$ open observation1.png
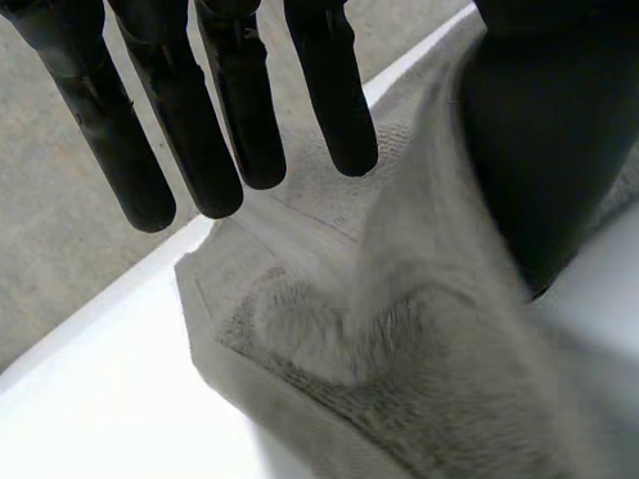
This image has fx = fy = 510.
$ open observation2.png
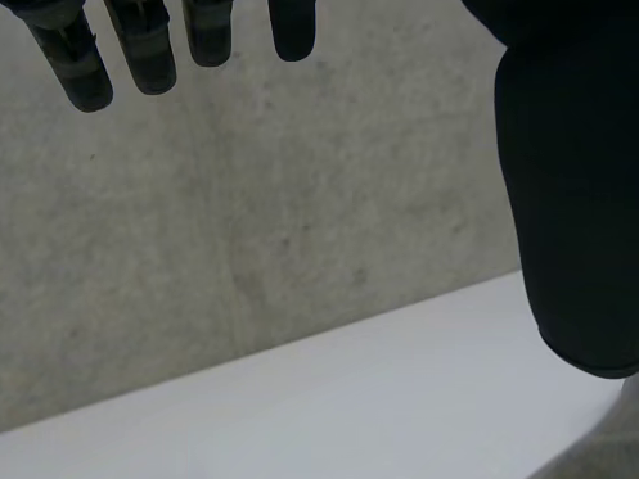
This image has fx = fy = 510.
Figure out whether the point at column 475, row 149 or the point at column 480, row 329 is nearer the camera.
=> the point at column 480, row 329
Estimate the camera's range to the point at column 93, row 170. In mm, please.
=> 638 mm
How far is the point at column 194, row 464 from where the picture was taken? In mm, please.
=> 468 mm
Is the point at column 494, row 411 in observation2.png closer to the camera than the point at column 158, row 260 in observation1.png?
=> yes
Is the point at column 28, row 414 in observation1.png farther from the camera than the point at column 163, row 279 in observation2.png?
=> no
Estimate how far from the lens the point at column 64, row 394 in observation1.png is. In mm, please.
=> 361 mm
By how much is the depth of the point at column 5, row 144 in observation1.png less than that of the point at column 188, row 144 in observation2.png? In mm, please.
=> 94 mm
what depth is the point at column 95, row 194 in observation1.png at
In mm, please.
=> 632 mm
